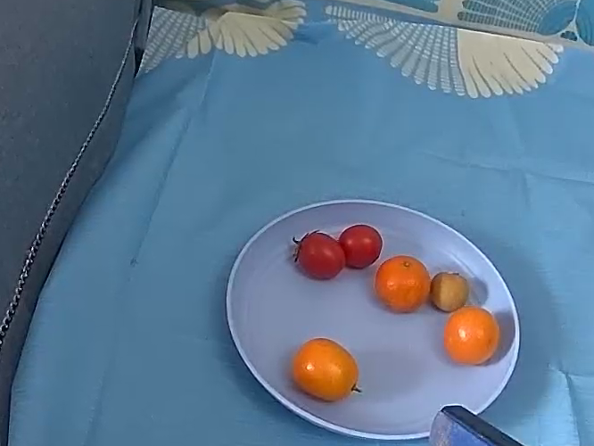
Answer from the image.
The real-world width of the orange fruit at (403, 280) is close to 3.8 cm.
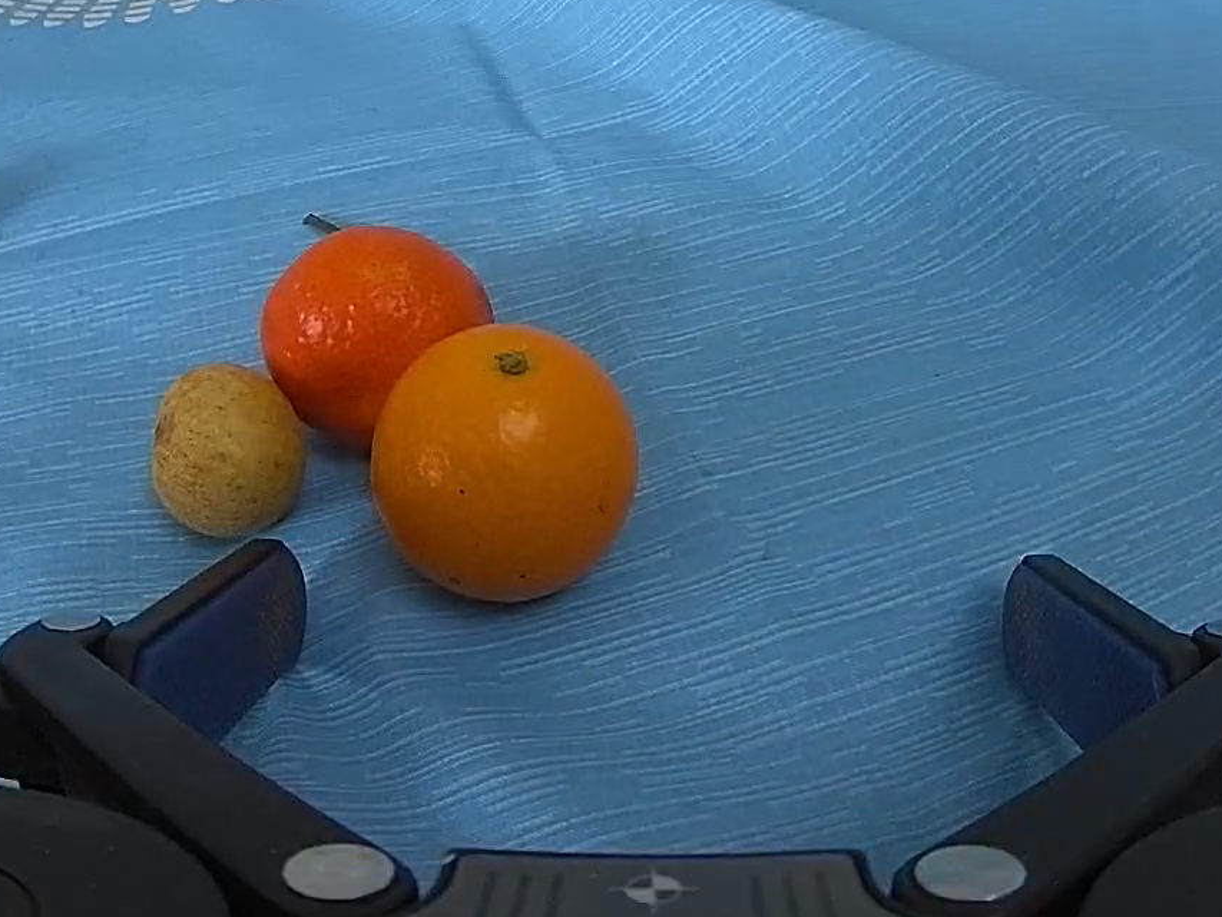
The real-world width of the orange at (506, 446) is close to 3.5 cm.
